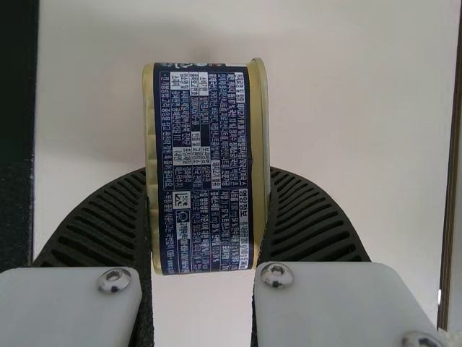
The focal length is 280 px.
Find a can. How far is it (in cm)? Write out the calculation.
Location: (207, 146)
Edges: (204, 63), (212, 271)
Apparent size = √((212 - 204)² + (271 - 63)²) = 208 px
Physical size ≈ 7.8 cm
Distance from the camera = focal length · physical size / apparent size = 280 · 7.8 / 208 = 10.5 cm
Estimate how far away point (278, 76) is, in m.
0.191
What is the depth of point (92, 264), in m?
0.074
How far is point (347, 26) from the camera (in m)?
0.201
